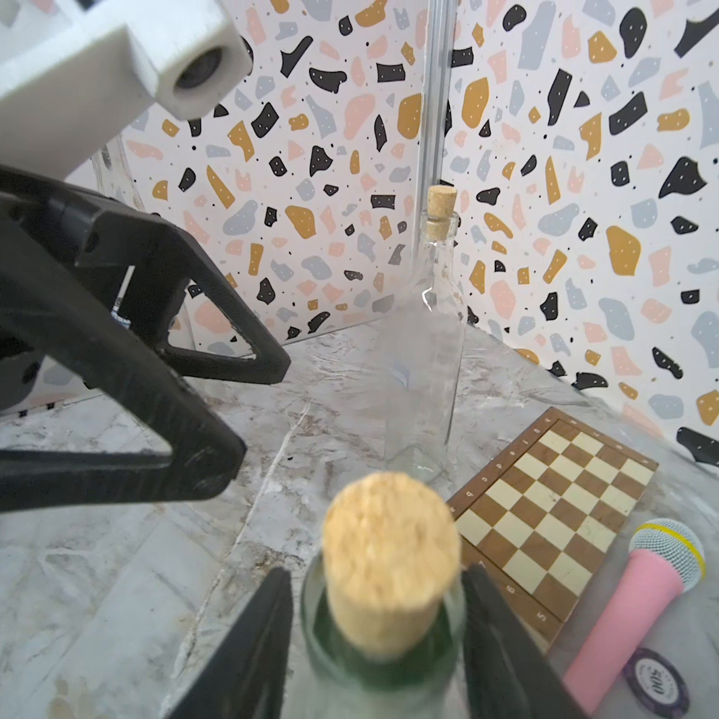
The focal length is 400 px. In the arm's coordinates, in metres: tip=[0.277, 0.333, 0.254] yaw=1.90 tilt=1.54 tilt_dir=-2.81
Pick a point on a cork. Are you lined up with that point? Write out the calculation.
Cork: pixel (387, 588)
Spot straight below the gripper: (379, 587)
Error right in the image ≈ 0.000 m
Error up in the image ≈ -0.021 m
Image right, in the arm's axes = (cos(yaw), sin(yaw)) = (cos(1.90), sin(1.90)) = (-0.323, 0.946)
Image up, in the arm's axes = (-sin(yaw), cos(yaw)) = (-0.946, -0.323)
Move = error right · image right + error up · image up = 0.000 · (-0.323, 0.946) + (-0.021) · (-0.946, -0.323) = (0.020, 0.007) m
New position = tip + move = (0.277, 0.333) + (0.020, 0.007) = (0.297, 0.340) m
Length of the move = √(0.020² + 0.007²) = 0.021 m
Lined up (within 0.02 m)? 0.021 ≥ 0.02, so no
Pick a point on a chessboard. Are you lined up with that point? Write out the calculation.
Chessboard: pixel (543, 507)
Spot straight below the gripper: (379, 587)
Error right in the image ≈ 0.159 m
Error up in the image ≈ 0.205 m
Image right, in the arm's axes = (cos(yaw), sin(yaw)) = (cos(1.90), sin(1.90)) = (-0.323, 0.946)
Image up, in the arm's axes = (-sin(yaw), cos(yaw)) = (-0.946, -0.323)
Move = error right · image right + error up · image up = 0.159 · (-0.323, 0.946) + 0.205 · (-0.946, -0.323) = (-0.245, 0.084) m
New position = tip + move = (0.277, 0.333) + (-0.245, 0.084) = (0.032, 0.417) m
Length of the move = √((-0.245)² + 0.084²) = 0.259 m
Lined up (within 0.02 m)? 0.259 ≥ 0.02, so no
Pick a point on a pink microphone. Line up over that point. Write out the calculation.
Pink microphone: pixel (667, 560)
Spot straight below the gripper: (379, 587)
Error right in the image ≈ 0.235 m
Error up in the image ≈ 0.150 m
Image right, in the arm's axes = (cos(yaw), sin(yaw)) = (cos(1.90), sin(1.90)) = (-0.323, 0.946)
Image up, in the arm's axes = (-sin(yaw), cos(yaw)) = (-0.946, -0.323)
Move = error right · image right + error up · image up = 0.235 · (-0.323, 0.946) + 0.150 · (-0.946, -0.323) = (-0.218, 0.174) m
New position = tip + move = (0.277, 0.333) + (-0.218, 0.174) = (0.059, 0.507) m
Length of the move = √((-0.218)² + 0.174²) = 0.279 m
Lined up already (within 0.02 m)? 0.279 ≥ 0.02, so no
